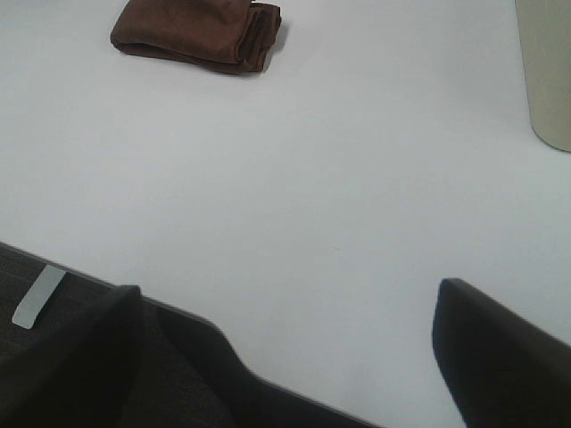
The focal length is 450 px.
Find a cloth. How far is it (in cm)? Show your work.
Position in the image: (227, 36)
Endpoints: (111, 37), (275, 37)
Size in the image = 275 − 111 = 164 px
Physical size ≈ 18.1 cm
Depth = focal length × physical size / size in the image = 450 × 18.1 / 164 = 49.7 cm
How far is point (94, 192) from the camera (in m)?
0.41
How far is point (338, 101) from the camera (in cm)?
46.8
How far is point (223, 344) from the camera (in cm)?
33.8
